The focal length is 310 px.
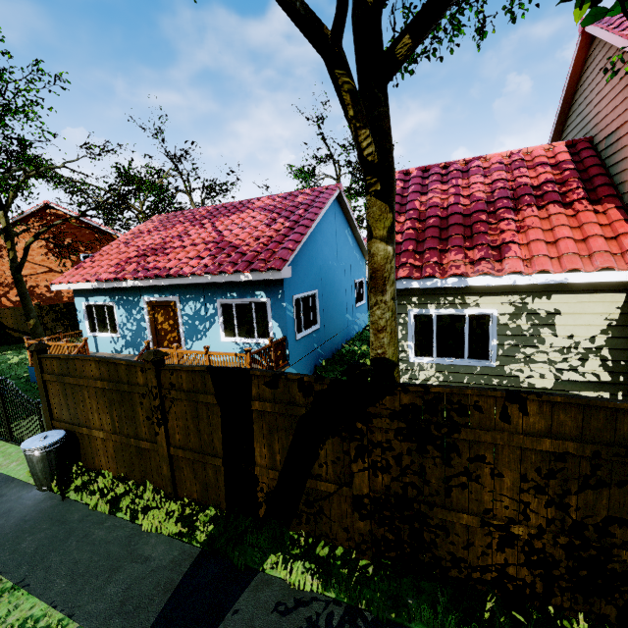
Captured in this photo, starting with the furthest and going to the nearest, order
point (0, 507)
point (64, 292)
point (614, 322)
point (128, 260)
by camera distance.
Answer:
point (64, 292) > point (128, 260) > point (614, 322) > point (0, 507)

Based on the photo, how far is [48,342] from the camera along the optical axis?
11047 millimetres

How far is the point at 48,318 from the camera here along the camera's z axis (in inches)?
821

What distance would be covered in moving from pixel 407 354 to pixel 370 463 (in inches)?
190

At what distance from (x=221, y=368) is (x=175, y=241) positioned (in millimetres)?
9746

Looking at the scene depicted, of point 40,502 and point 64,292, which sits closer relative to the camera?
point 40,502

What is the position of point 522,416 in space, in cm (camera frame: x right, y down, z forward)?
(210, 103, 317)

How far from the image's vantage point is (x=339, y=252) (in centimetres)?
1382

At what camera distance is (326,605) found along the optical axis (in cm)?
361

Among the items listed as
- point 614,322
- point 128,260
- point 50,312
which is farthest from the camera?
point 50,312

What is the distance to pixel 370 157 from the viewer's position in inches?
170

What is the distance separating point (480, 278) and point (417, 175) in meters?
4.57

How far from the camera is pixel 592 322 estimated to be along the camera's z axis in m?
6.67

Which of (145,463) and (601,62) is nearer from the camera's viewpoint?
(145,463)

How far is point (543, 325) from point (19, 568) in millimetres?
10142

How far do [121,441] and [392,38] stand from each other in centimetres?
1025

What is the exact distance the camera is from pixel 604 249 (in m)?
6.20

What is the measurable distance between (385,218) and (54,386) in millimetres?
7172

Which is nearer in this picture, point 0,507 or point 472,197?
point 0,507

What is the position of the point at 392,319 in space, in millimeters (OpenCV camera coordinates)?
(1252, 86, 4977)

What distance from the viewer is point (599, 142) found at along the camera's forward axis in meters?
8.02

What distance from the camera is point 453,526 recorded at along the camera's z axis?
3.60m

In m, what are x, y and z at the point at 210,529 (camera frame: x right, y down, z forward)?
(-1.56, 3.26, 4.75)
